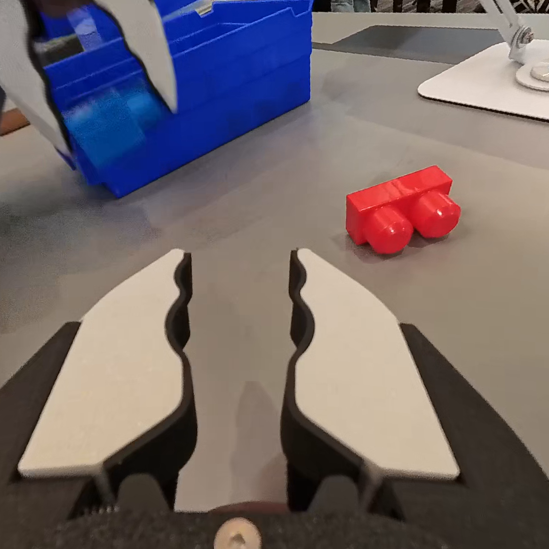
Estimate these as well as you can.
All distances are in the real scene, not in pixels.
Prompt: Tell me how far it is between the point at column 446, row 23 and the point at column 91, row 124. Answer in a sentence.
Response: That's roughly 58.1cm.

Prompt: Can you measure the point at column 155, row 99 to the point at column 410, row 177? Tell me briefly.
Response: Roughly 17.2cm.

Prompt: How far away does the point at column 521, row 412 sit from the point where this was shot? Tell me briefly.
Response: About 17.1cm.

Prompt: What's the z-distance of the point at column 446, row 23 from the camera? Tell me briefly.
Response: About 58.6cm from the camera.

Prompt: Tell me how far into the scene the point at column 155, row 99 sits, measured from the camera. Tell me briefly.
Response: Approximately 23.7cm.

